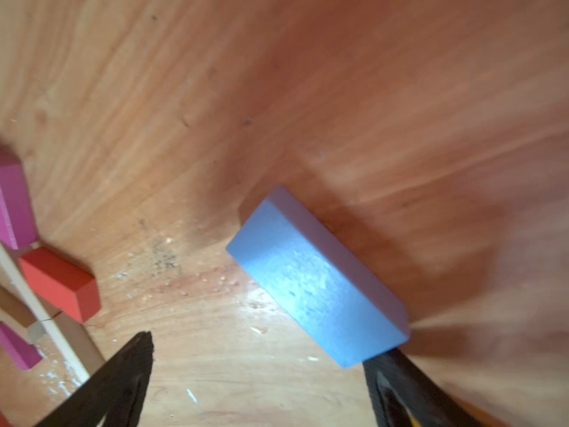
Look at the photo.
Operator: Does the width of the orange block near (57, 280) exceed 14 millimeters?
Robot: Yes
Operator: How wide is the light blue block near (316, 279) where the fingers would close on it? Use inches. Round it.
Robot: Around 1 inch across.
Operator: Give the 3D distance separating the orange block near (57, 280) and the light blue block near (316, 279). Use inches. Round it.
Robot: Straight line: 7 inches.
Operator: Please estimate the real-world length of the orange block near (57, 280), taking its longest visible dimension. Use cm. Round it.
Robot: Around 7 centimeters, longest side.
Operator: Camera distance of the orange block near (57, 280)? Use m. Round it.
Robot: Close to 0.16 meters.
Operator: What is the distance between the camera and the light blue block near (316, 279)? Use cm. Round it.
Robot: The light blue block near (316, 279) sits about 8 centimeters away.
